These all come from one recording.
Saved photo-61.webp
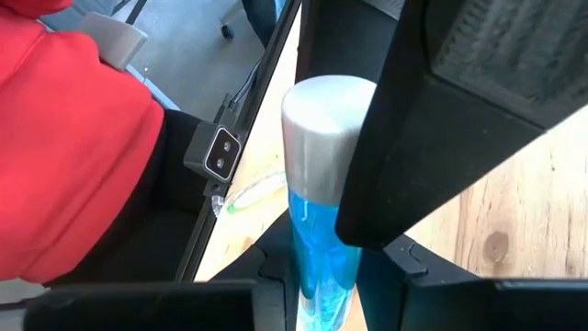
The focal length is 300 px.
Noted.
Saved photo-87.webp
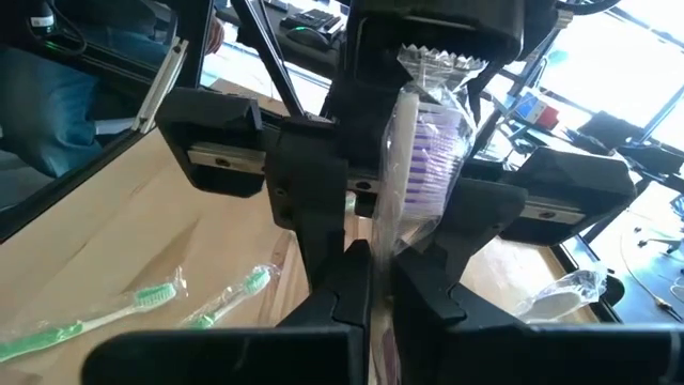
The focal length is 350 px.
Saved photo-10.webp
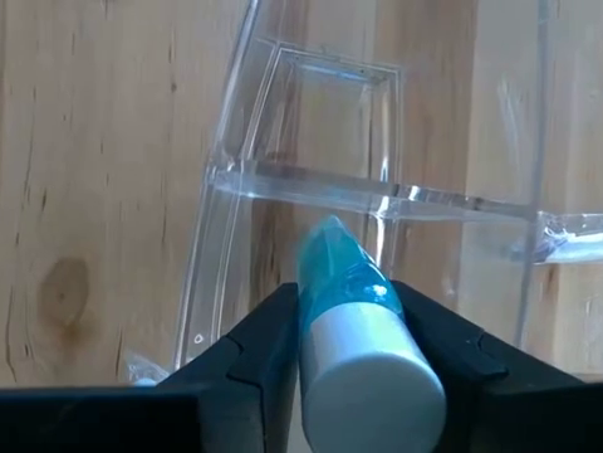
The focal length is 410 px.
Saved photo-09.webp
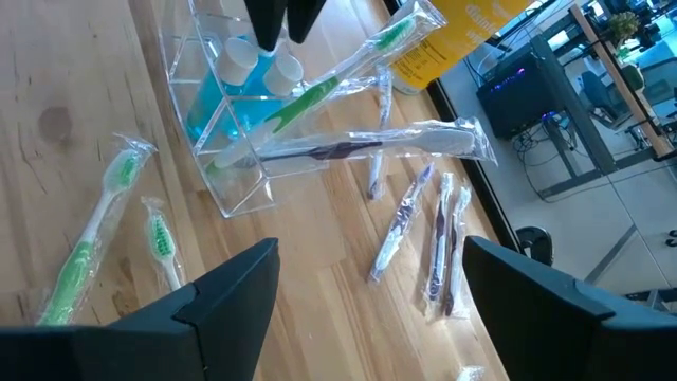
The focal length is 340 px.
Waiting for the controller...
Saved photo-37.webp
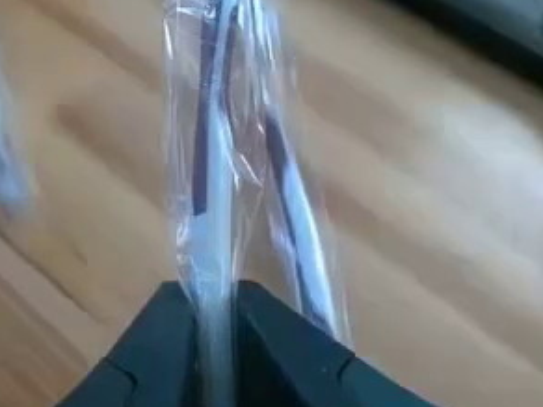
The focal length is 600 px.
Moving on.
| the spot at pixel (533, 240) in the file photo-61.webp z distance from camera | 236 mm |
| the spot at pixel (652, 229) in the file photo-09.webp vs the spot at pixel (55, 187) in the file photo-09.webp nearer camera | the spot at pixel (55, 187) in the file photo-09.webp |
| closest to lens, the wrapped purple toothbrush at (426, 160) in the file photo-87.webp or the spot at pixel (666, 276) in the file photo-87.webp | the wrapped purple toothbrush at (426, 160) in the file photo-87.webp |
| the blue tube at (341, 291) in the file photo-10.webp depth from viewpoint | 86 mm |
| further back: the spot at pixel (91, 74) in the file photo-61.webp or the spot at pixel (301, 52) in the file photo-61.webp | the spot at pixel (91, 74) in the file photo-61.webp |
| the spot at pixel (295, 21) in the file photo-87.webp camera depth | 975 mm |
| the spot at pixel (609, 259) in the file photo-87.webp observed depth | 2860 mm |
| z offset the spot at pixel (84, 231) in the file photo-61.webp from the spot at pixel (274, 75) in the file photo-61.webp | 129 mm |
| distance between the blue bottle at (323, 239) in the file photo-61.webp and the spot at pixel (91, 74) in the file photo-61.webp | 564 mm |
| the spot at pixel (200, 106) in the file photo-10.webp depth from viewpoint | 150 mm |
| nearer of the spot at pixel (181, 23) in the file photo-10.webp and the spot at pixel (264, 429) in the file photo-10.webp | the spot at pixel (264, 429) in the file photo-10.webp |
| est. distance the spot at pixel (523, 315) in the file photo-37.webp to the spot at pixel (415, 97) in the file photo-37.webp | 105 mm |
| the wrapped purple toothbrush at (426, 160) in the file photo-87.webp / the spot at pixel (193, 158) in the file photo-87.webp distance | 99 mm |
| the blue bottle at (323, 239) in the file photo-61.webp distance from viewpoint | 67 mm |
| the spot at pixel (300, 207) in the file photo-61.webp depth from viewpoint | 64 mm |
